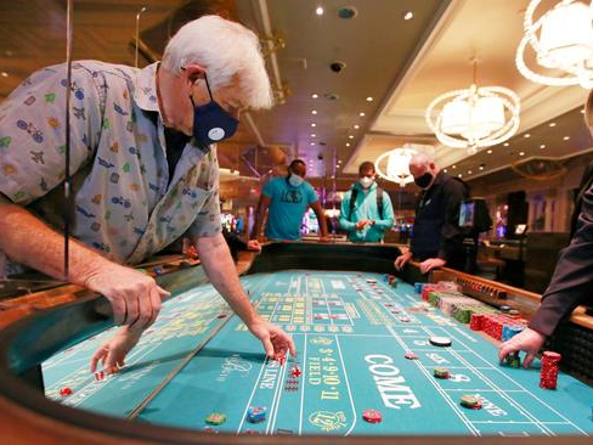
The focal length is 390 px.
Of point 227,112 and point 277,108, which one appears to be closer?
point 227,112

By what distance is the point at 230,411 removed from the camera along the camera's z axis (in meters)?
0.85

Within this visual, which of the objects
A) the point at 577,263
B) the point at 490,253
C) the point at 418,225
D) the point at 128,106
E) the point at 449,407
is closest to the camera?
the point at 449,407

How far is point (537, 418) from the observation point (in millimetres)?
836

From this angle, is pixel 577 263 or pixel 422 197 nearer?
pixel 577 263

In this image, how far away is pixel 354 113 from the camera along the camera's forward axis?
7.98 metres

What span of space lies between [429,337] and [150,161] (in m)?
1.13

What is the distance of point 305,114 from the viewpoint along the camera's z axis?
8.28 m

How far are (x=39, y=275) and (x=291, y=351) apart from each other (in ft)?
2.22

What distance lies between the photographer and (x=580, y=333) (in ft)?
3.79

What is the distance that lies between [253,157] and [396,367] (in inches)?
415

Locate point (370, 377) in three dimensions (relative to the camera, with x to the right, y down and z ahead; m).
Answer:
(0.20, 0.41, 1.04)

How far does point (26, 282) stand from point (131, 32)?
249cm

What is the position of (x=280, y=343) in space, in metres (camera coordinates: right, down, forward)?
(-0.05, 0.37, 1.22)

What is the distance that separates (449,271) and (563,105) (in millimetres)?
5887

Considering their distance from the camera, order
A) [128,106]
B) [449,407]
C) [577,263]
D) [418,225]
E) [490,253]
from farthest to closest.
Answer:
[490,253] > [418,225] > [577,263] > [128,106] > [449,407]

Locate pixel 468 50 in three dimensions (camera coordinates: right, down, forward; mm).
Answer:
(2602, -2595, 5790)

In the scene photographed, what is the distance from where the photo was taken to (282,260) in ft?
12.0

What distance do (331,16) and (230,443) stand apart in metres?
4.91

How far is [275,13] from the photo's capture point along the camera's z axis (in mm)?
4527

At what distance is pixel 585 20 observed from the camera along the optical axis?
10.9 ft

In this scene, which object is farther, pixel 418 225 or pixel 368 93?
pixel 368 93

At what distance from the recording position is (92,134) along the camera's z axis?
1.05 metres
